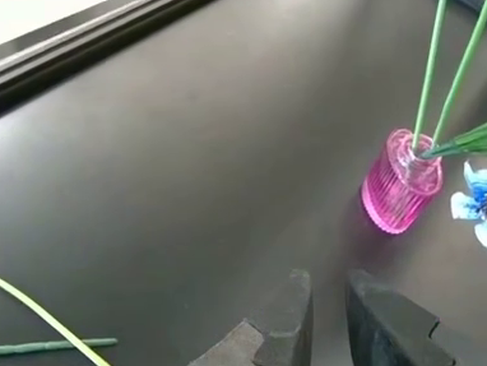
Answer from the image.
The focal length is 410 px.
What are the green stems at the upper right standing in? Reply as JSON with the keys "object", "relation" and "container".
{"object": "green stems", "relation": "in", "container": "pink vase"}
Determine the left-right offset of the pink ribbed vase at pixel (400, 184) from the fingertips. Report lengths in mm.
right 75 mm
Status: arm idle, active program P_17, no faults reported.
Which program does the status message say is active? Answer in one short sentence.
The active program is P_17.
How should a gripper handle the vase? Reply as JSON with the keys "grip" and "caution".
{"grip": "hold the body gently from both sides", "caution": "it may be breakable, so avoid squeezing hard or tipping it"}
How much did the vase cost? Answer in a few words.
Can't tell from the photo.
